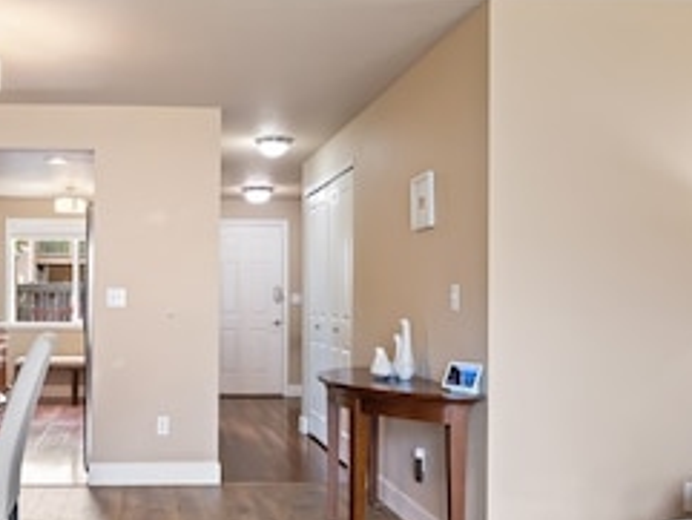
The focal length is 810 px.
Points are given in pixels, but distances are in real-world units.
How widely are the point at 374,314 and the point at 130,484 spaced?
1.85 metres

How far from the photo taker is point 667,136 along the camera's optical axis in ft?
11.9

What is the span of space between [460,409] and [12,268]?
7.13 m

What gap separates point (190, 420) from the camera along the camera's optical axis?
4.98m

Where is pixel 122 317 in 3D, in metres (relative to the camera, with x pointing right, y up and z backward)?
(-1.42, -0.37, -4.92)

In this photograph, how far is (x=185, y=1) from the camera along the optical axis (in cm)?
328

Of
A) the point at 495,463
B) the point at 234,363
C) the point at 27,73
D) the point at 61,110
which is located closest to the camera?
the point at 495,463

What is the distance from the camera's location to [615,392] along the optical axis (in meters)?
3.52

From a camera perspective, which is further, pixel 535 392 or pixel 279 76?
pixel 279 76

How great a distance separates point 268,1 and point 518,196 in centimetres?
128

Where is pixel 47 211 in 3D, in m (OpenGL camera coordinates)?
(-3.55, 0.58, -9.17)

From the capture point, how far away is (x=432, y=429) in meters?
4.07

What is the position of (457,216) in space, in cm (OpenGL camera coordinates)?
(47, 18, -378)

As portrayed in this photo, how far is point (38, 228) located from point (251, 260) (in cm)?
254

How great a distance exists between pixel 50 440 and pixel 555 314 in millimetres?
4362

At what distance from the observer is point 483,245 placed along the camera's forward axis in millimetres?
3497

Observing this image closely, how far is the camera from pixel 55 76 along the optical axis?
4196mm

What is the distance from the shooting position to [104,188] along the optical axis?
4.92 meters

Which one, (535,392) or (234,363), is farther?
(234,363)

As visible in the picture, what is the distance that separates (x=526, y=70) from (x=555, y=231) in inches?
25.9

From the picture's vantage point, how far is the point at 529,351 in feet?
11.3

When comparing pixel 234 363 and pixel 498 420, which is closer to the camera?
pixel 498 420

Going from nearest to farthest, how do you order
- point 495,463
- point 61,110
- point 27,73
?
point 495,463
point 27,73
point 61,110
